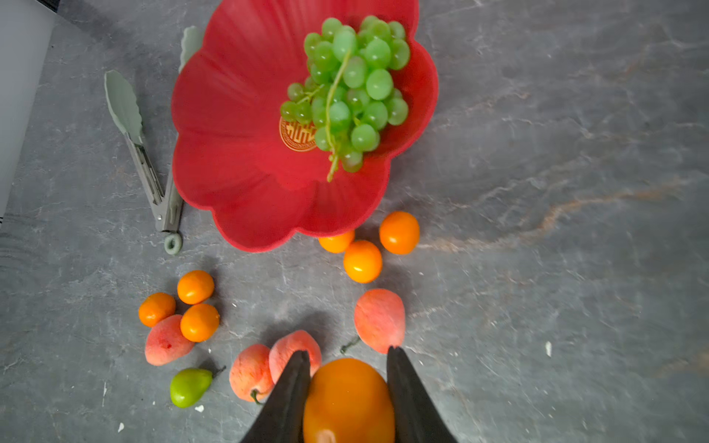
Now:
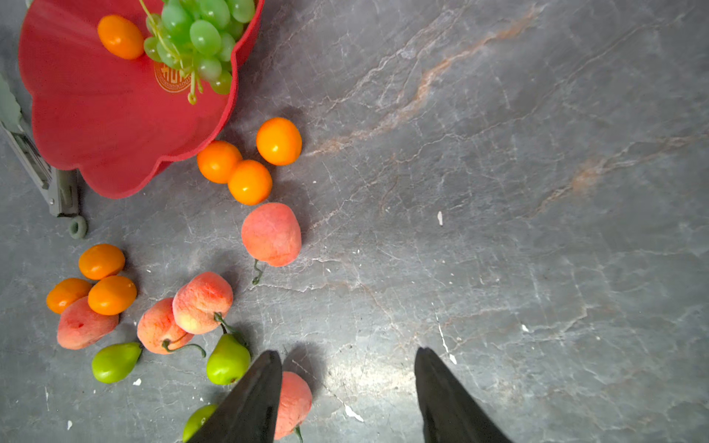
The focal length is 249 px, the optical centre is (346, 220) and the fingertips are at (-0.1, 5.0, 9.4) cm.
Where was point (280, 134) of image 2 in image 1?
[405, 230]
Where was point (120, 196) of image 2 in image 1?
[248, 250]
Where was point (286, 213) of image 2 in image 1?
[400, 307]
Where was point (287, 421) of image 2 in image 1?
out of view
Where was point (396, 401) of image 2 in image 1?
out of view
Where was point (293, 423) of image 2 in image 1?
out of view
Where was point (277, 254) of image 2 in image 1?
[388, 346]
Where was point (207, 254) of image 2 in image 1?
[297, 308]
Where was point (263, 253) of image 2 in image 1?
[377, 343]
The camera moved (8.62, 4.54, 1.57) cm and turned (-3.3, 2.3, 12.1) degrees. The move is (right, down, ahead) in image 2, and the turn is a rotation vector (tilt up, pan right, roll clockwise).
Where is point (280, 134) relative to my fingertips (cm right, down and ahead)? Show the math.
Same point in image 1: (405, 230)
Lens distortion: small
With the camera's turn undone = (405, 230) rotated by (3.3, -2.3, -12.1) degrees = (394, 204)
Parallax in x = 394 - 280 = 114 px
Pixels from centre = 394 - 346 = 48 px
Depth = (focal length * move right - pixels from centre * move ahead) / parallax = (249 * 8.62 - 48 * 1.57) / 114 = (2146.38 - 75.36) / 114 = 2071.02 / 114 = 18.2 cm
Right of the camera: about -4.8 cm
Down from the camera: about -5.9 cm
Offset = (right, down, depth) - fingertips = (-4.8, -5.9, 18.2) - (-0.1, 5.0, 9.4) = (-4.7, -10.9, 8.8) cm
Between the fingers? no
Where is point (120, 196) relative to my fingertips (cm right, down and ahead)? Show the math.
Same point in image 1: (248, 250)
Lens distortion: small
With the camera's turn undone = (248, 250) rotated by (3.3, -2.3, -12.1) degrees = (244, 257)
Parallax in x = 244 - 120 = 124 px
Pixels from centre = 244 - 346 = -102 px
Depth = (focal length * move right - pixels from centre * move ahead) / parallax = (249 * 8.62 - (-102) * 1.57) / 124 = (2146.38 - (-160.14)) / 124 = 2306.52 / 124 = 18.6 cm
Right of the camera: about -16.9 cm
Down from the camera: about -1.6 cm
Offset = (right, down, depth) - fingertips = (-16.9, -1.6, 18.6) - (-0.1, 5.0, 9.4) = (-16.8, -6.6, 9.2) cm
Between the fingers? no
